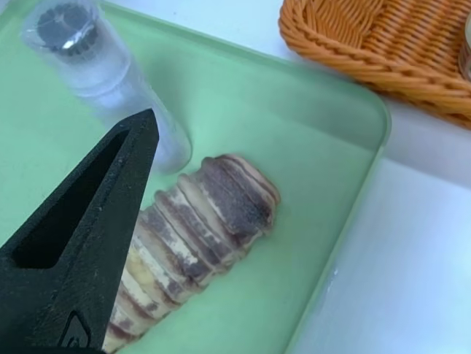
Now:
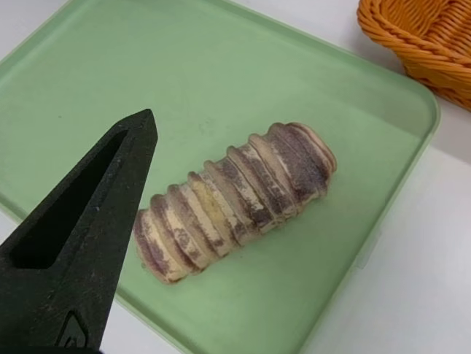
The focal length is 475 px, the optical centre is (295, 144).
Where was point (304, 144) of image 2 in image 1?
[237, 180]
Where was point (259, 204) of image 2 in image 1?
[193, 257]
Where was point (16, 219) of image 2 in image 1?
out of view
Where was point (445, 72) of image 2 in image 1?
[383, 83]
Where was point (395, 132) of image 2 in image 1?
[344, 147]
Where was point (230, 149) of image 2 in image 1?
[158, 194]
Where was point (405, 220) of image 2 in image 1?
[362, 248]
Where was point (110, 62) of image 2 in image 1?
[29, 102]
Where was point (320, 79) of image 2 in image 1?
[258, 95]
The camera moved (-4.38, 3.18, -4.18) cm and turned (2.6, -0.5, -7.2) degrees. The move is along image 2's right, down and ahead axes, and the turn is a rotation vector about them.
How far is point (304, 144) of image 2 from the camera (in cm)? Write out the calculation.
In image 1: (237, 180)
Lens distortion: small
Corrected for the turn = (237, 180) rotated by (-2.6, 0.5, 7.2) degrees = (236, 194)
Shift in x = 236 − 304 = -68 px
Pixels from centre = 236 − 295 = -59 px
Depth = (focal length × move right − pixels from centre × move ahead) / shift = (475 × (-4.38) − (-59) × (-4.18)) / (-68) = (-2080.5 − 246.62) / (-68) = -2327.12 / (-68) = 34.2 cm
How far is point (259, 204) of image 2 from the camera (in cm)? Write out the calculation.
In image 1: (193, 257)
Lens distortion: small
Corrected for the turn = (193, 257) rotated by (-2.6, 0.5, 7.2) degrees = (181, 266)
Shift in x = 181 − 259 = -78 px
Pixels from centre = 181 − 295 = -114 px
Depth = (focal length × move right − pixels from centre × move ahead) / shift = (475 × (-4.38) − (-114) × (-4.18)) / (-78) = (-2080.5 − 476.52) / (-78) = -2557.02 / (-78) = 32.8 cm
